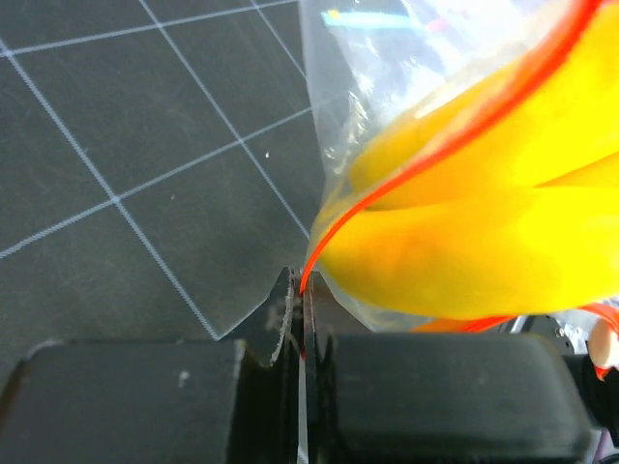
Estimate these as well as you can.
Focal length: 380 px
**Question:** Pixel (2, 222) or pixel (533, 124), farther from camera?
**Answer:** Pixel (2, 222) is the farther one.

**Question:** In this image, which is closer: pixel (484, 445) or pixel (191, 221)?
**Answer:** Should be pixel (484, 445).

**Question:** Of the two, pixel (420, 255) and pixel (44, 272), which is closest to the camera?
**Answer:** Pixel (420, 255) is in front.

**Question:** how far pixel (2, 222) from pixel (165, 399)
(in meters) Round it.
**Answer:** approx 0.23 m

**Question:** Could you estimate how far pixel (165, 399) is from the camera? (in meters) Round it.
**Answer:** Roughly 0.03 m.

**Question:** If you measured straight from pixel (533, 124) to pixel (191, 221) with a ruler, what would you get? (in meters) Round it.
**Answer:** 0.21 m or so.

